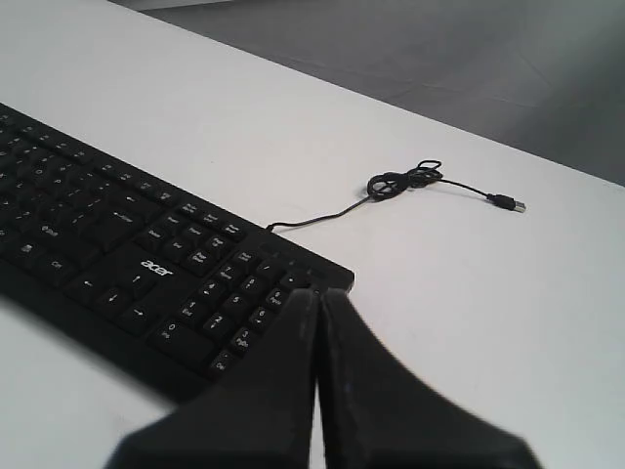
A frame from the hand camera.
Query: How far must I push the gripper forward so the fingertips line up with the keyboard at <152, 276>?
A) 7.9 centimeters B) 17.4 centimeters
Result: B
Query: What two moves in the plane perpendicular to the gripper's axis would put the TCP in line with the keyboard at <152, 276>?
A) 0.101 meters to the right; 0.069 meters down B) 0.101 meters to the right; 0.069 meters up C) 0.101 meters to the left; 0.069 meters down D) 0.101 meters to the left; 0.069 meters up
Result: C
